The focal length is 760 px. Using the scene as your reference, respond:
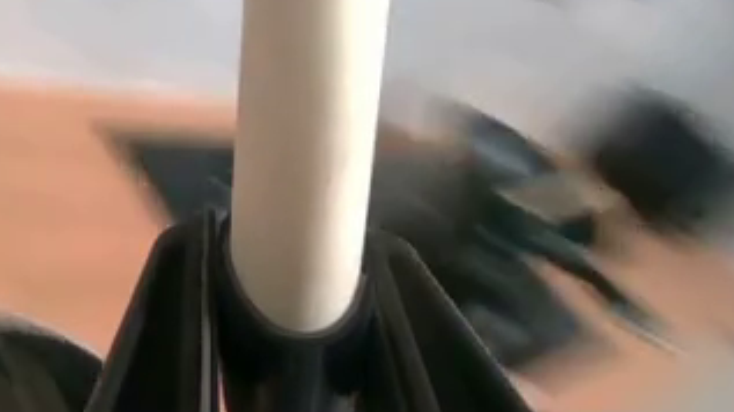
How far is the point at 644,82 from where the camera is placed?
131.3cm

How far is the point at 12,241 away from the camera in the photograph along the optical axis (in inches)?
19.39

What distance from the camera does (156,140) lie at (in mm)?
666

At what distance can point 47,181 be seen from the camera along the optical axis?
55.6cm

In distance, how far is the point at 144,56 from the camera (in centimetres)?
65.7

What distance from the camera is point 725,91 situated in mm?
1453

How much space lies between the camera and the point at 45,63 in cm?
60.4

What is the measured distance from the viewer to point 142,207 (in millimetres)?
606

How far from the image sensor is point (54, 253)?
20.21 inches
